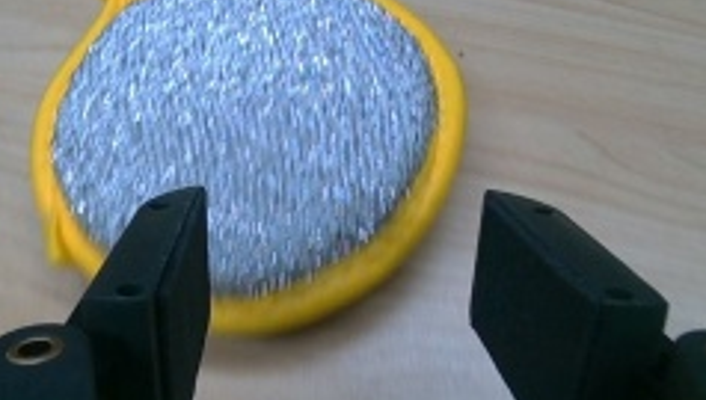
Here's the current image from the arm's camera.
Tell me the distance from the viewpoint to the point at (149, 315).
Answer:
72 millimetres
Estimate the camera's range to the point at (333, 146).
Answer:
157 millimetres
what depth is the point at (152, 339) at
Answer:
72 millimetres
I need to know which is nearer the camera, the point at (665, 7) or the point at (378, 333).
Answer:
the point at (378, 333)
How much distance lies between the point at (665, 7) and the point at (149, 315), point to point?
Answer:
209 millimetres
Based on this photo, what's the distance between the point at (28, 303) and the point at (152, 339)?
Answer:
115 millimetres
